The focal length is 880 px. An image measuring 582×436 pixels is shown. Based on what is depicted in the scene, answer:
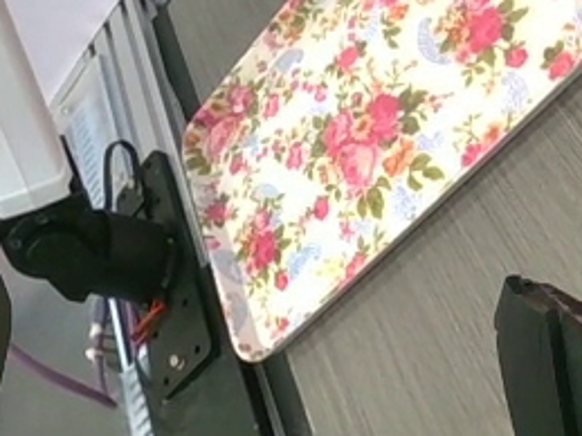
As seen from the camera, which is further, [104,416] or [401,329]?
[104,416]

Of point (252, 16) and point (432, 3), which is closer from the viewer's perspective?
point (432, 3)

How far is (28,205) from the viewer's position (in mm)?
544

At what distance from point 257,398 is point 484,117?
229mm

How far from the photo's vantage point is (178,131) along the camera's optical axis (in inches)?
28.34

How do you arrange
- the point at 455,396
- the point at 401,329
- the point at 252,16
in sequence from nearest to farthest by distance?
the point at 455,396
the point at 401,329
the point at 252,16

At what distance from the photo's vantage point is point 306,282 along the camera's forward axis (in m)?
0.543

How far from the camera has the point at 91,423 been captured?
2.324 ft

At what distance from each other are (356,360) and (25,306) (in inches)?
18.13

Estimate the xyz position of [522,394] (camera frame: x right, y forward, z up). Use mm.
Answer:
(39, 150, -30)

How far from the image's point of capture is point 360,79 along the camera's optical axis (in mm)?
546

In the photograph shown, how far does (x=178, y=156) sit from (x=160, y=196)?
3.6cm

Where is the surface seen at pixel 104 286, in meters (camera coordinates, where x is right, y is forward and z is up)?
(-0.131, 0.616, -0.048)

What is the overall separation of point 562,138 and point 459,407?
14.1 cm

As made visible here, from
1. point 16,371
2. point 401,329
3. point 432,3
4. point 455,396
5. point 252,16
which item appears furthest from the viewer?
point 16,371

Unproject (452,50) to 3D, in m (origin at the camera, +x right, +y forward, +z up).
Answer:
(0.091, 0.493, 0.094)

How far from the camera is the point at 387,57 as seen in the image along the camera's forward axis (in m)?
0.533

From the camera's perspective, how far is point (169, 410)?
24.45 inches

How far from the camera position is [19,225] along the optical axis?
0.550m

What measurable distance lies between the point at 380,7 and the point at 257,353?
0.230 metres

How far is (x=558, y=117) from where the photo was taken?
0.433m

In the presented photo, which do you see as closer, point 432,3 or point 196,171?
point 432,3

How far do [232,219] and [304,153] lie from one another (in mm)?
79
